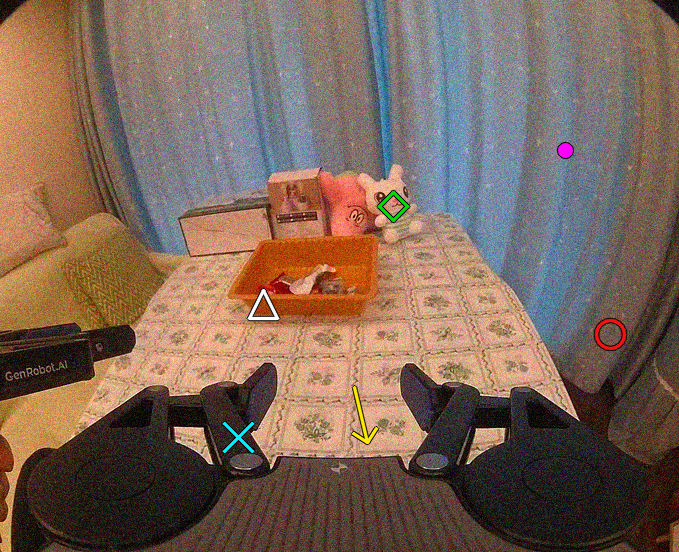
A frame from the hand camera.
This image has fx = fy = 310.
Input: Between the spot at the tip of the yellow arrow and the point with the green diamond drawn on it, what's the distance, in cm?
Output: 57.1 cm
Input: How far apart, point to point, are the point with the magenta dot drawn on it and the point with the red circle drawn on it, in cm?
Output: 76.1 cm
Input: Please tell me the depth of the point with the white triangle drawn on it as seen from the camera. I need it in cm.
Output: 58.8 cm
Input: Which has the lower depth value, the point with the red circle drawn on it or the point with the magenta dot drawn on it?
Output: the point with the magenta dot drawn on it
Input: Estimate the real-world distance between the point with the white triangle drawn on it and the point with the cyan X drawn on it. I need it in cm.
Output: 53.6 cm
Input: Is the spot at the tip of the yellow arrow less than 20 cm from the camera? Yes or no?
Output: no
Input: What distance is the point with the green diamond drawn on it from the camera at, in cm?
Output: 76.3 cm
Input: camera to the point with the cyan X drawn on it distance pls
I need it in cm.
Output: 6.5 cm
